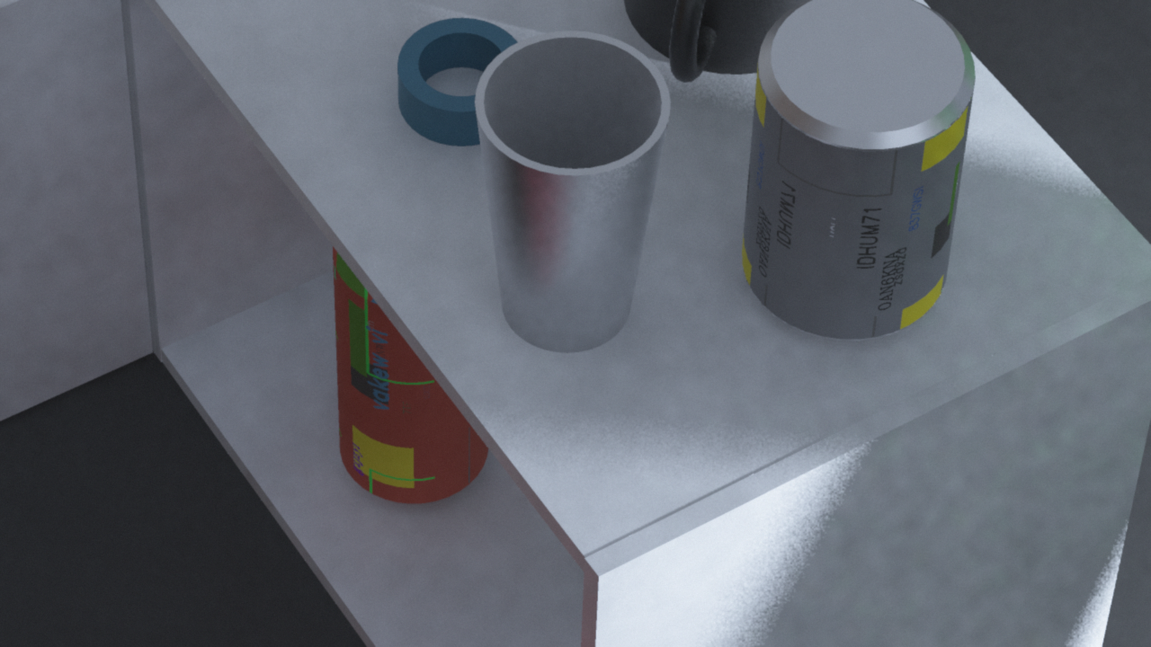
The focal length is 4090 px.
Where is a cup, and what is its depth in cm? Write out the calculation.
Pixel: (566, 214)
Edges: (488, 202), (655, 180)
Span in the image = sqrt((655 - 488)^2 + (202 - 180)^2) = 168 px
Physical span ≈ 5.8 cm
Distance = focal length * physical span / span in the image = 4090 * 5.8 / 168 = 141.2 cm
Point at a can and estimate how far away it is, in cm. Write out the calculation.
Pixel: (855, 165)
Edges: (750, 159), (961, 177)
Span in the image = sqrt((961 - 750)^2 + (177 - 159)^2) = 212 px
Physical span ≈ 7.3 cm
Distance = focal length * physical span / span in the image = 4090 * 7.3 / 212 = 140.8 cm
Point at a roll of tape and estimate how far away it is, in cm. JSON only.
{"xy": [440, 56], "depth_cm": 152.2}
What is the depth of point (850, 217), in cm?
139.4
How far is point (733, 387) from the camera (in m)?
1.437
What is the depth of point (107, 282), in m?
1.698
